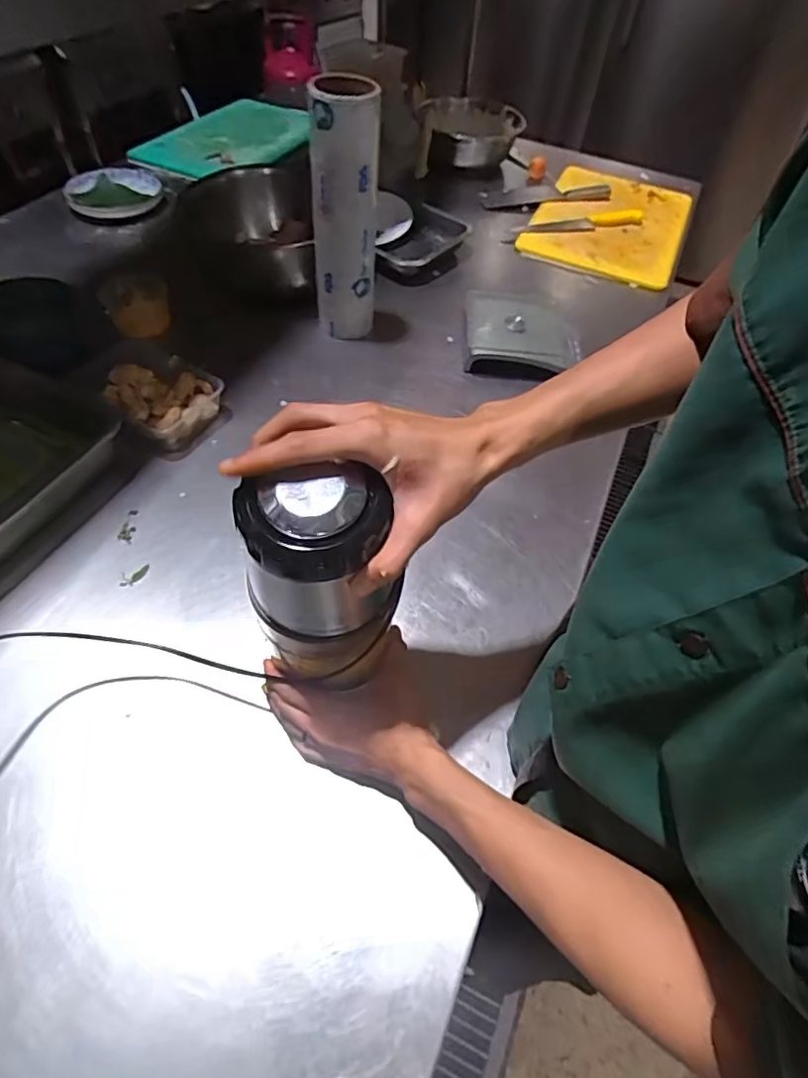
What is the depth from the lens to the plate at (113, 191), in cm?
106.8
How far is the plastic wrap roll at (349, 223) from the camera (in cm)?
77.1
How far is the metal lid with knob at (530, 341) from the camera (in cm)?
88.0
